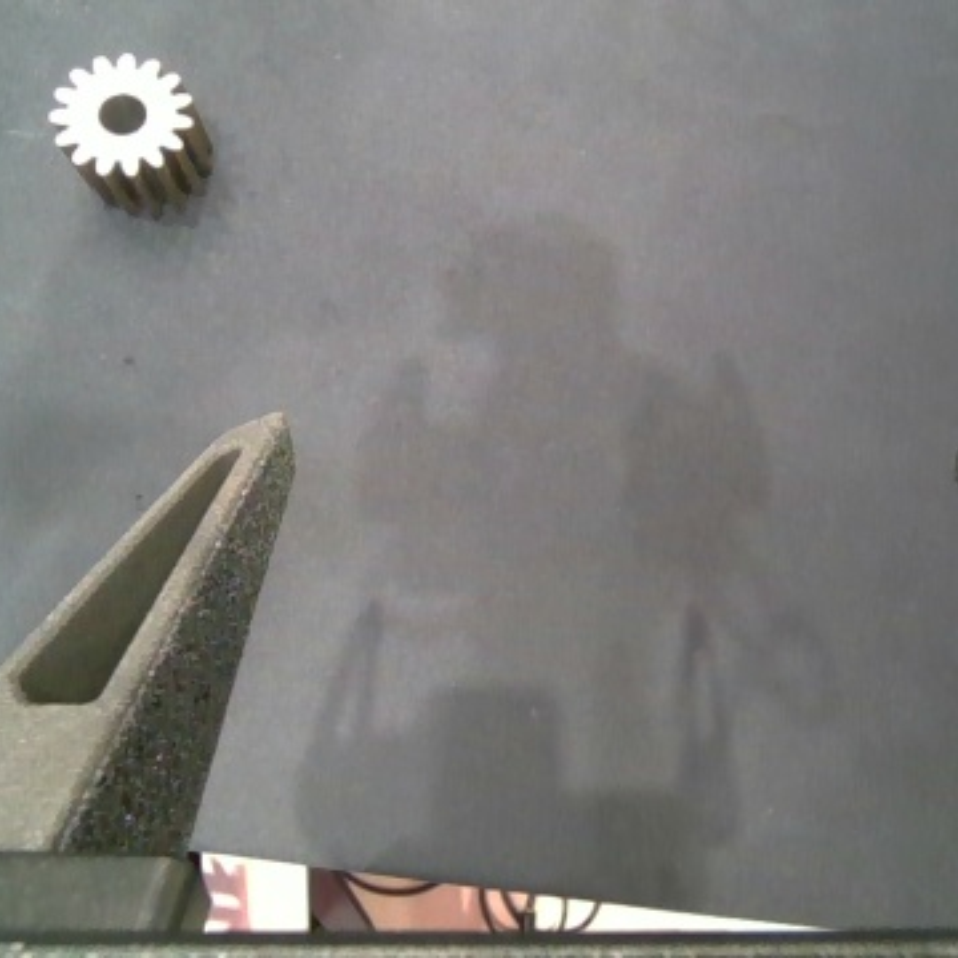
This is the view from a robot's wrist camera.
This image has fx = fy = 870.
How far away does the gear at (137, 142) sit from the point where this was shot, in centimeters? 26.3 centimeters
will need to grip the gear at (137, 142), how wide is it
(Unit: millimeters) 40 millimeters
